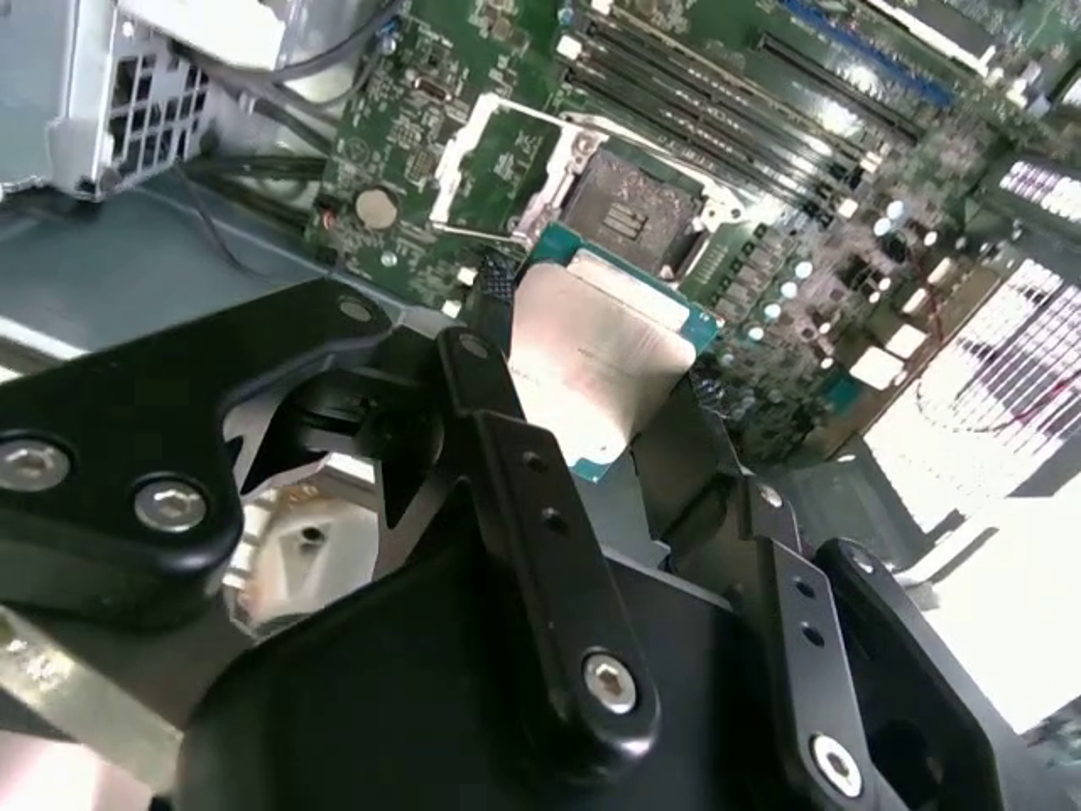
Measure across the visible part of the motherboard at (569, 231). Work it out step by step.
Actual size ~ 34.5 cm
Edges: (308, 231), (1015, 231)
Apparent size = 1015 - 308 = 707 px
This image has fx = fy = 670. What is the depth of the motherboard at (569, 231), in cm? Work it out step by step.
Depth = focal length * actual size / apparent size = 670 * 34.5 / 707 = 32.7 cm
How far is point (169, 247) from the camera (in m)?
0.30
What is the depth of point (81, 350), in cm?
21.4
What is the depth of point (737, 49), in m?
0.29
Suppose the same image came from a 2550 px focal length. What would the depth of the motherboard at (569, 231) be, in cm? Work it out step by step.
Depth = focal length * actual size / apparent size = 2550 * 34.5 / 707 = 124.4 cm
